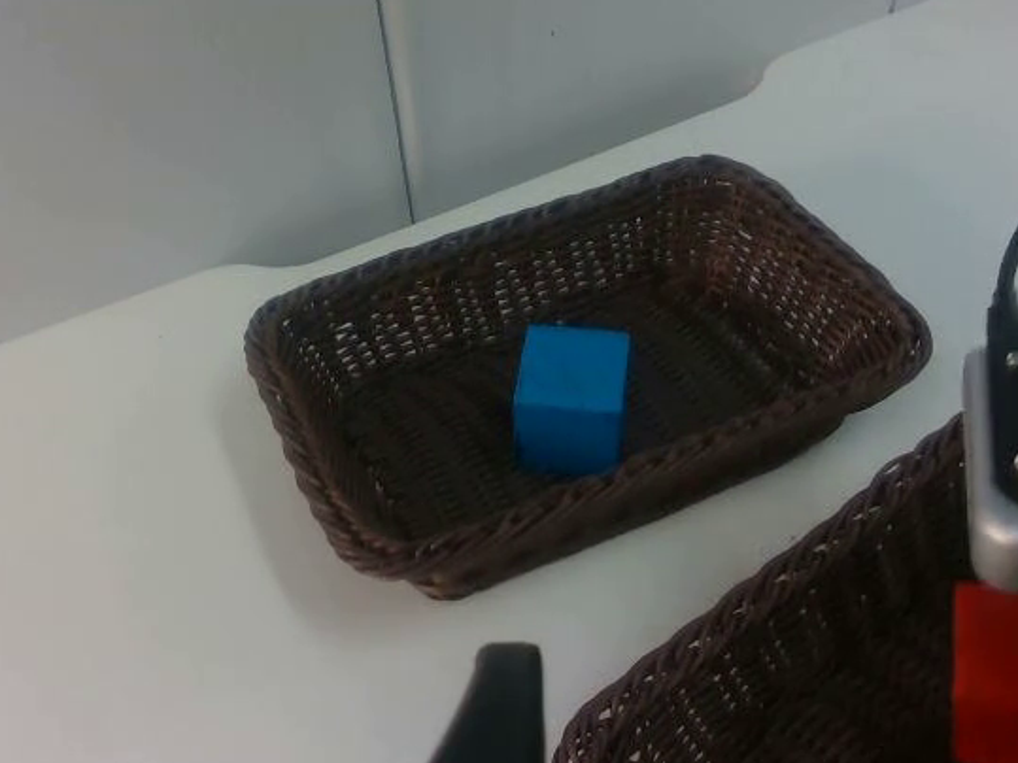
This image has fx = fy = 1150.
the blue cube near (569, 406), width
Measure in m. It's about 0.049 m across.
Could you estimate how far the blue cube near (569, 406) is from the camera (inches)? The depth is 20.4 in.
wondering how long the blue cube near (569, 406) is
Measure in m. Maybe 0.069 m.
